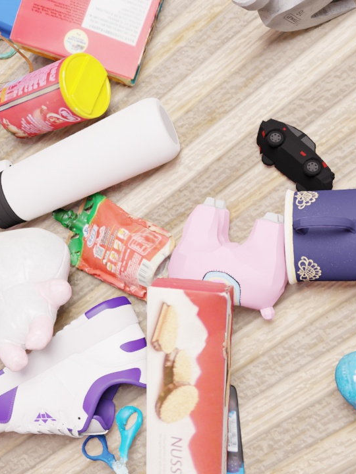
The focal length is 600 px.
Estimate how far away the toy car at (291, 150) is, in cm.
57.5
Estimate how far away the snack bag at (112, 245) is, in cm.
65.5
